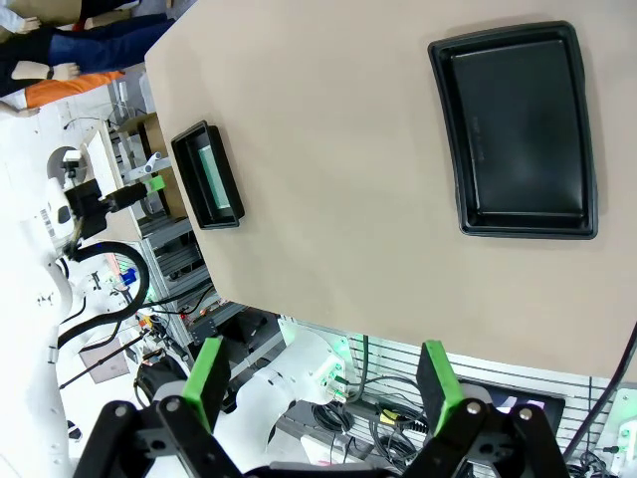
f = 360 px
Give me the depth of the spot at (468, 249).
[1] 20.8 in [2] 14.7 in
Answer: [2]
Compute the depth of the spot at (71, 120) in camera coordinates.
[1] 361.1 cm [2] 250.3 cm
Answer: [2]
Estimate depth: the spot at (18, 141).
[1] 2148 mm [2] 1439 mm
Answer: [1]
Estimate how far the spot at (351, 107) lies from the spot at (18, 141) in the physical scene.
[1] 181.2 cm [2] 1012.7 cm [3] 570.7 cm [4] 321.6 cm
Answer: [4]
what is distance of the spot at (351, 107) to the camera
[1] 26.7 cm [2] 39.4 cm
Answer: [2]
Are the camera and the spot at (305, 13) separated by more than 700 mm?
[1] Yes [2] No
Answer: [2]
